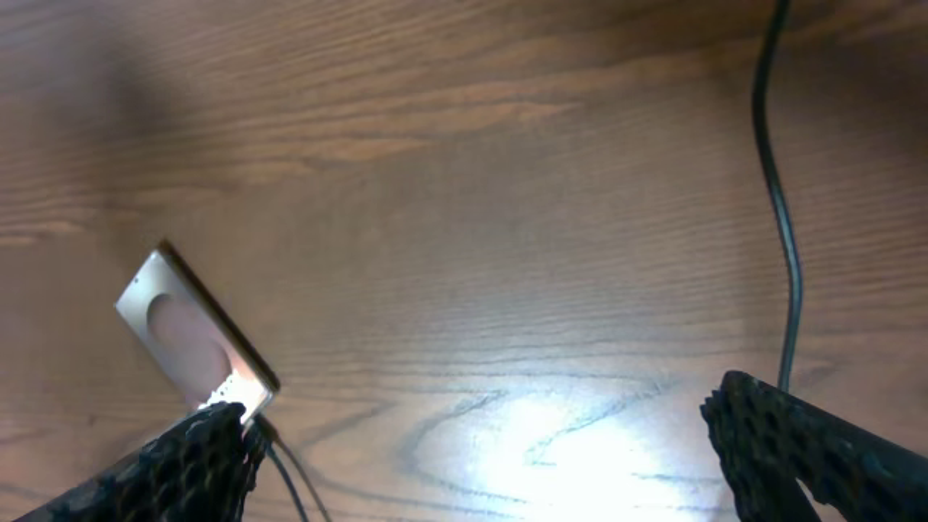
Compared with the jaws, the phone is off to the left.
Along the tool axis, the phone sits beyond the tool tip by 24.2cm.
